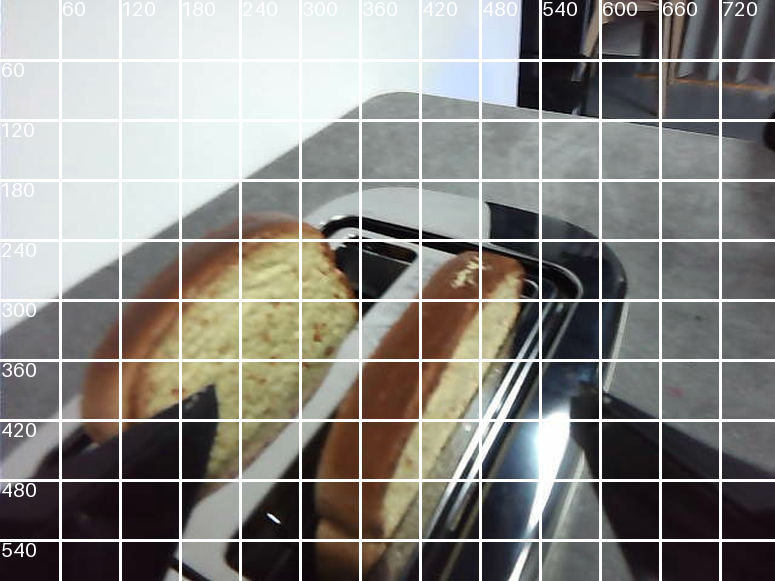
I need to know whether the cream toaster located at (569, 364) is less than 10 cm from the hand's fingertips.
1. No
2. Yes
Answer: 2.
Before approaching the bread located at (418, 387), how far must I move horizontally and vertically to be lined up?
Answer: 0.5 cm to the right, 0.3 cm up
